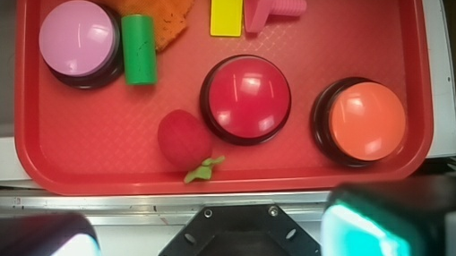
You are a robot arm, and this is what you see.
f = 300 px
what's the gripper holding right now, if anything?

nothing

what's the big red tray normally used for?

it's used for holding or carrying things.

Straight-line distance, the red tray seen at (33, 84) to the orange button seen at (365, 120)?

12.4 inches

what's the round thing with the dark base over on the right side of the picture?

an orange push button

Report the point-to-point distance between the glossy red button seen at (246, 98) and the fuzzy red plush strawberry seen at (183, 140).

2.6 inches

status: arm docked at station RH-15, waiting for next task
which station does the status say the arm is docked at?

the arm is docked at station RH-15.

How wide does the hand have to open to take the glossy red button seen at (246, 98)?

3.2 inches

